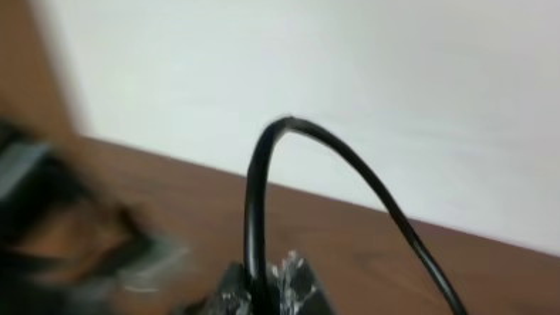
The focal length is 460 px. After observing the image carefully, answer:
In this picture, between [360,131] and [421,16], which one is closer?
[421,16]

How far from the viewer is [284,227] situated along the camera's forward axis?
0.676m

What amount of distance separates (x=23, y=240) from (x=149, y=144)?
2.129 ft

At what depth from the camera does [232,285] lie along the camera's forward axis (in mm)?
85

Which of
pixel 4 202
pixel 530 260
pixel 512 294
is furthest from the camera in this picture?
pixel 530 260

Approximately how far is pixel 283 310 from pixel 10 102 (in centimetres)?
98.6

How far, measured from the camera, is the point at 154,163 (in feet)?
2.871

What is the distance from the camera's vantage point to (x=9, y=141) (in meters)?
0.253

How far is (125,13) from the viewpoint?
0.763 m

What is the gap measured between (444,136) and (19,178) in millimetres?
492

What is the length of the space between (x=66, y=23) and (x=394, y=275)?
0.739 meters

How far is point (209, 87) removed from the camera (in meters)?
0.749

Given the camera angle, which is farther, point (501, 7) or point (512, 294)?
point (512, 294)

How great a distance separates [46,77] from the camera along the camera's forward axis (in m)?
0.943

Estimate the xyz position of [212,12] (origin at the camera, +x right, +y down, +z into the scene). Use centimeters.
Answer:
(-10.1, -21.8, 67.6)

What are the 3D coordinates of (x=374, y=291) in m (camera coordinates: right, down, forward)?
(0.111, 0.158, 0.559)

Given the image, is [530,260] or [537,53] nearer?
[537,53]

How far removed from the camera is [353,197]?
0.712 meters

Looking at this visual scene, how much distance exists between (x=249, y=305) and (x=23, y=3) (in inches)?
39.31

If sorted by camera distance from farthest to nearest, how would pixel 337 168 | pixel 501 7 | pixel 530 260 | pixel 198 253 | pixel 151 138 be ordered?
pixel 151 138 → pixel 337 168 → pixel 198 253 → pixel 530 260 → pixel 501 7

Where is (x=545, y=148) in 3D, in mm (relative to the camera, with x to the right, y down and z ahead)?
(303, -11, 540)

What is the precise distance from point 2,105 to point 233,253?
588mm

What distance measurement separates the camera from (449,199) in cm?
63.3
